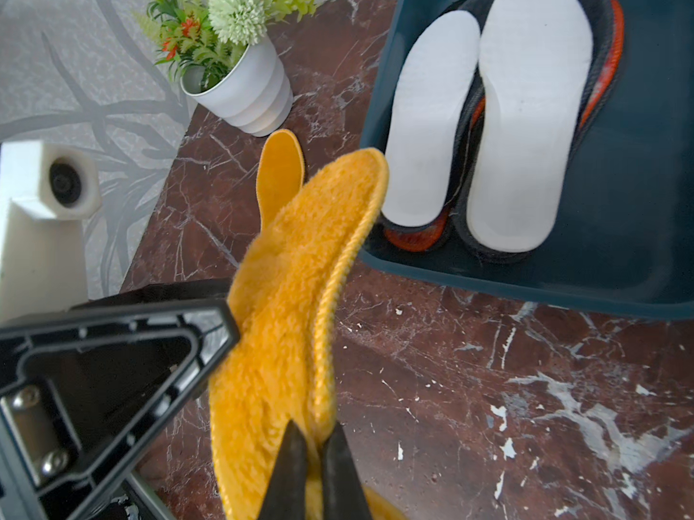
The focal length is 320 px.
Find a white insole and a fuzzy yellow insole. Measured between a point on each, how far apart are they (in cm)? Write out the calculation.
White insole: pixel (437, 72), depth: about 31.7 cm
Fuzzy yellow insole: pixel (271, 384), depth: about 9.5 cm
Offset across the image: about 24.1 cm
Depth offset = 31.7 - 9.5 = 22.2 cm
Total distance = sqrt(offset across the image^2 + depth offset^2) = sqrt(24.1^2 + 22.2^2) = 32.8 cm
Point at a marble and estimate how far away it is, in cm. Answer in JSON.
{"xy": [527, 418], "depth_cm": 24.3}
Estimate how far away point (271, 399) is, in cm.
9.3
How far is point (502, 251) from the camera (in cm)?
24.5
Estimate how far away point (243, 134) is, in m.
0.524
